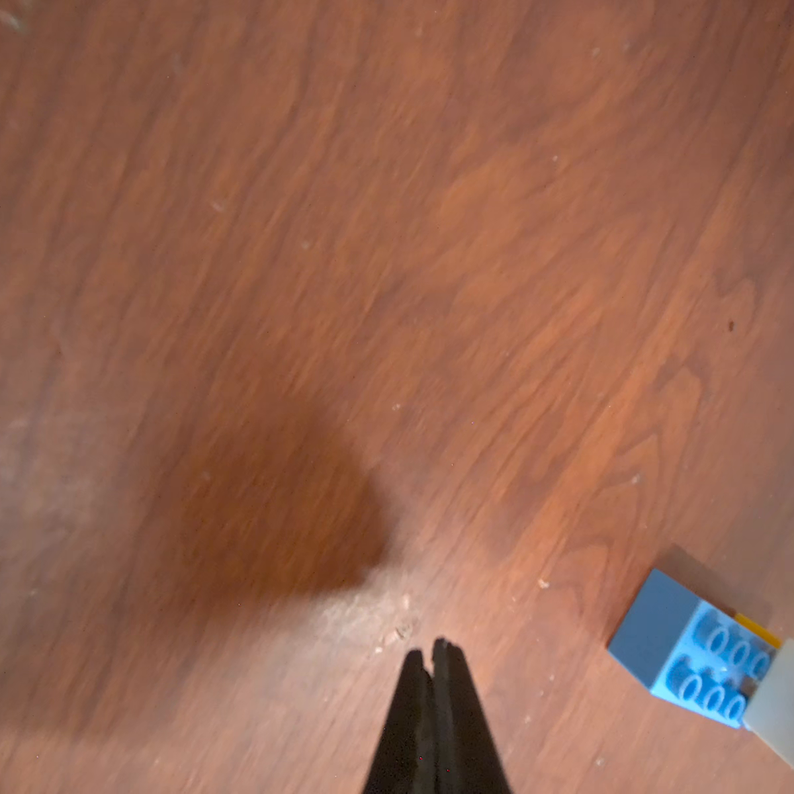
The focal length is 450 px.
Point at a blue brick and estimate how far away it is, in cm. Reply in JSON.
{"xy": [681, 646], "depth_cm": 13.6}
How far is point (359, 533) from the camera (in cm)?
10.2
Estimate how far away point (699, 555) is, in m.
0.160
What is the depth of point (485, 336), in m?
0.104
